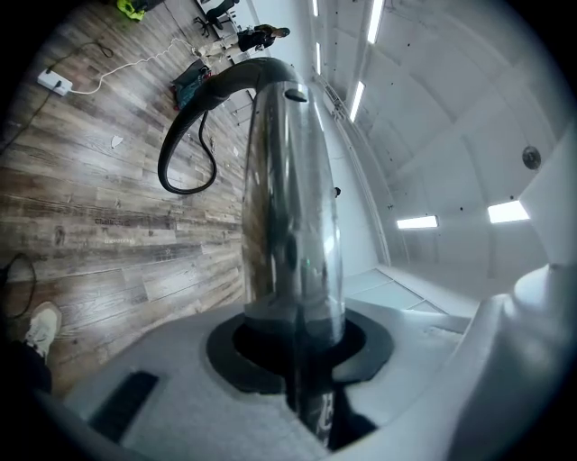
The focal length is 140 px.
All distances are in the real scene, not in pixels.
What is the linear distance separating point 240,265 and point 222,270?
30.3 cm

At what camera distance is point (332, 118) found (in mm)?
4040

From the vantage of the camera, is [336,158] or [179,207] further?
[336,158]

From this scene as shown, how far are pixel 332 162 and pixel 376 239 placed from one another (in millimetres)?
2818

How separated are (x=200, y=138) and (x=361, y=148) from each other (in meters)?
4.386

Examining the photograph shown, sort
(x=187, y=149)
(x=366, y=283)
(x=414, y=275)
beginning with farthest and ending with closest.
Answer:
(x=366, y=283), (x=414, y=275), (x=187, y=149)

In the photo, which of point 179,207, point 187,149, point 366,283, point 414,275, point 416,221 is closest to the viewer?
point 179,207

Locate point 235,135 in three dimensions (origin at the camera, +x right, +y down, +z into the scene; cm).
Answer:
(-107.7, -176.6, 215.7)

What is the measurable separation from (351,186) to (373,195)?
2.446 feet

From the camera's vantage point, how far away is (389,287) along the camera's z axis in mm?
2416

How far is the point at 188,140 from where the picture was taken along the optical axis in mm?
978

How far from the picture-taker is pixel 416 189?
266.8cm

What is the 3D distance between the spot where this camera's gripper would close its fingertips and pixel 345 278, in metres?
4.204

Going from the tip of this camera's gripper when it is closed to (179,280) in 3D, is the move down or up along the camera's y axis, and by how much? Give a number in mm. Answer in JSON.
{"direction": "down", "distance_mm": 268}

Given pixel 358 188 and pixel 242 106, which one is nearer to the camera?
pixel 242 106

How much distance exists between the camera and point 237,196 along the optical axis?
1759mm

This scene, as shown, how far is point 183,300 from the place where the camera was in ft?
2.152

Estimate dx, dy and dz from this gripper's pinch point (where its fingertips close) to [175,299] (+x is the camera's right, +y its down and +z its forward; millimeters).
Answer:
(-704, 362, 496)

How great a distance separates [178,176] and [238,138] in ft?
6.514

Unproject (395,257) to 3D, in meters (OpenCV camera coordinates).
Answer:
(3.096, 0.846, 3.545)

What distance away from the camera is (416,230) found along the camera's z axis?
2894mm

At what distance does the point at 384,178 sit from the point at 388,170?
98.9 centimetres

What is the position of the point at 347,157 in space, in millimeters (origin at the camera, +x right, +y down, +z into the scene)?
(1778, -2373, 4002)

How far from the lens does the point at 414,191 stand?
9.000ft

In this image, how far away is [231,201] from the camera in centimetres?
157.4

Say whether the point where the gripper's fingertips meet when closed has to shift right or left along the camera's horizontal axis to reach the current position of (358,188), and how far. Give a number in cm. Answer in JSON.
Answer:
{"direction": "right", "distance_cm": 203.8}
